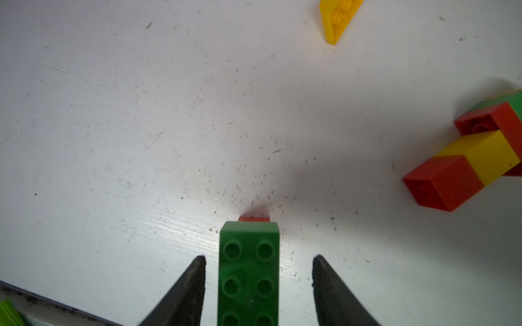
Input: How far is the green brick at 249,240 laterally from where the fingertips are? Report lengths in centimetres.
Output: From here, 0.6 centimetres left.
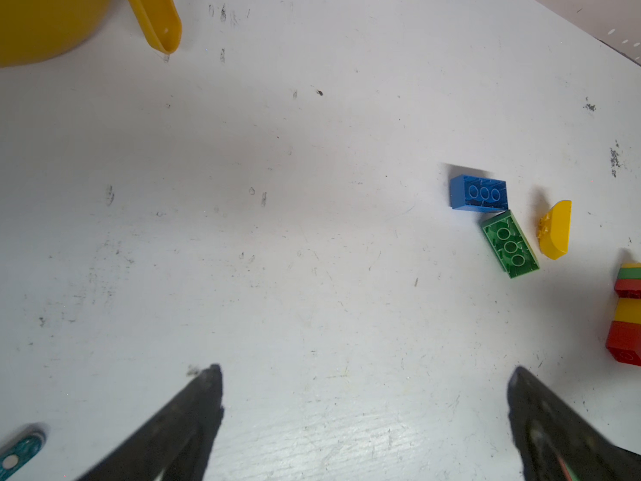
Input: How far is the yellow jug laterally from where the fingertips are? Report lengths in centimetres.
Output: From here, 17.9 centimetres left.
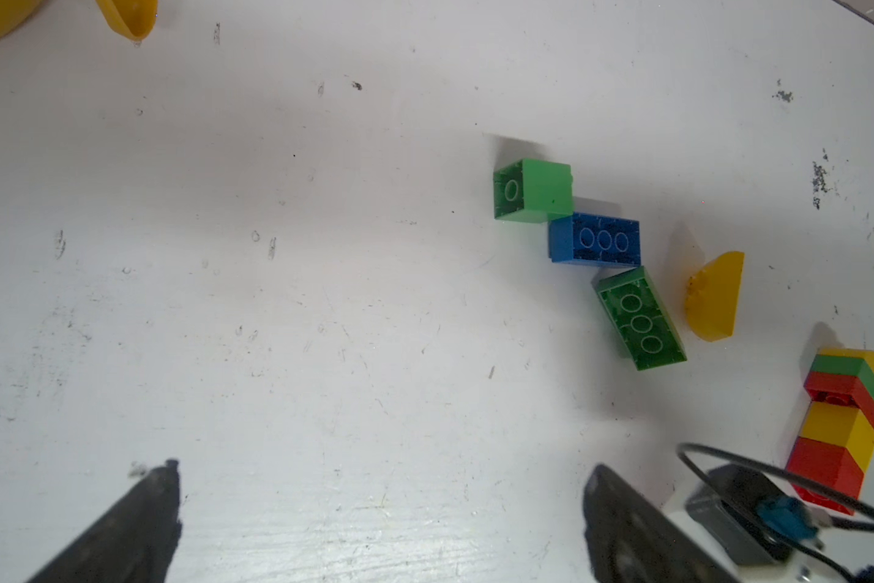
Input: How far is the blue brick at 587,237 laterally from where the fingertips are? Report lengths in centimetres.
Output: From here, 14.5 centimetres right.
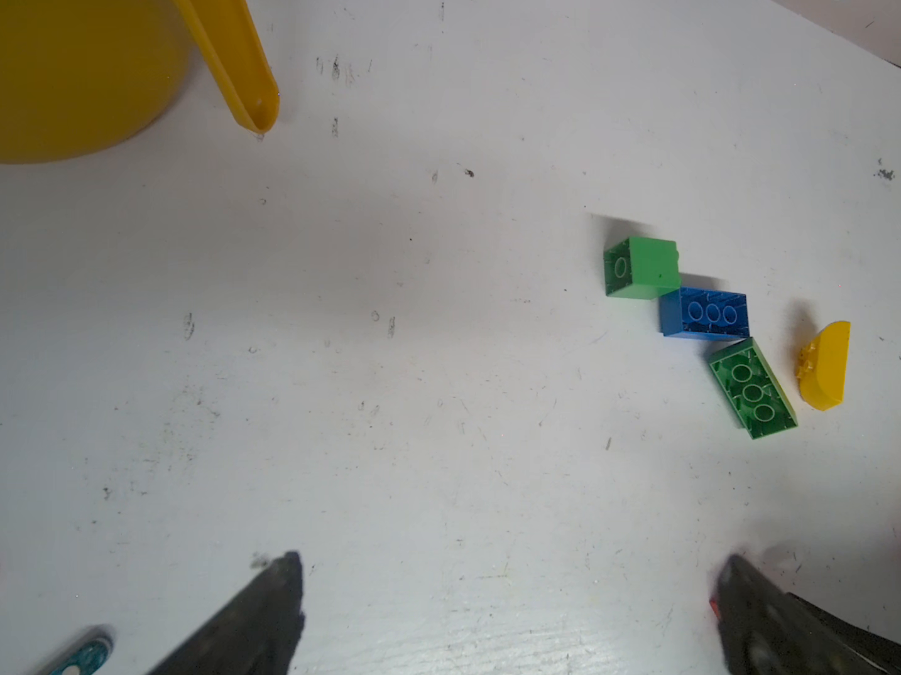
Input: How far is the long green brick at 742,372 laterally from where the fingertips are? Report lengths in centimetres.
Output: From here, 17.4 centimetres right.
